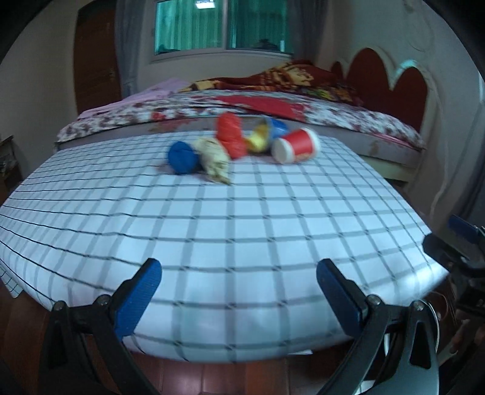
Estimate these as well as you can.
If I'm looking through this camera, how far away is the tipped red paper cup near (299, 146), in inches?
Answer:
12.7 in
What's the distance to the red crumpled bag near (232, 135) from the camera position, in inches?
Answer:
13.1 in
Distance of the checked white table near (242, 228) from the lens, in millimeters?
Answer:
217 mm
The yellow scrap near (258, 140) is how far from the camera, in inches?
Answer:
14.0 in
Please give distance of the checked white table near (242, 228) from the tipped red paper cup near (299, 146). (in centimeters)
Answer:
20.6 cm
